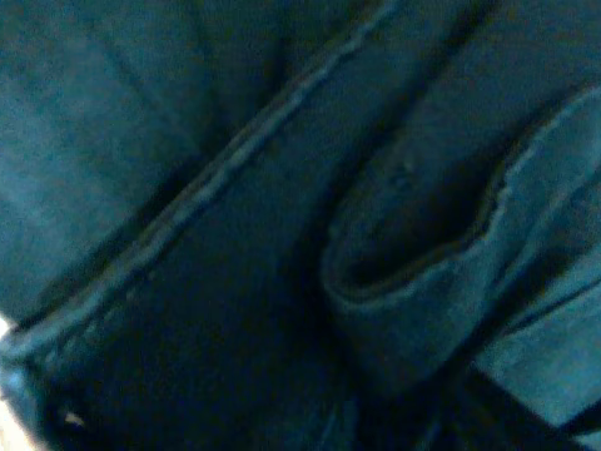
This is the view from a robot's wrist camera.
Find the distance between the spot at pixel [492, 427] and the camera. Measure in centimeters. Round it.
Looks like 6 cm.
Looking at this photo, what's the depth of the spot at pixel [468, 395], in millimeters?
Maybe 68 mm.
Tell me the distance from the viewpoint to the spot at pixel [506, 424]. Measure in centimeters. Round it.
6 cm.
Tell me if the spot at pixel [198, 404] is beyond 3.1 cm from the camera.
yes
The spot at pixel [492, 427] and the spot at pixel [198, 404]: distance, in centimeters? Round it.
The distance is about 5 cm.
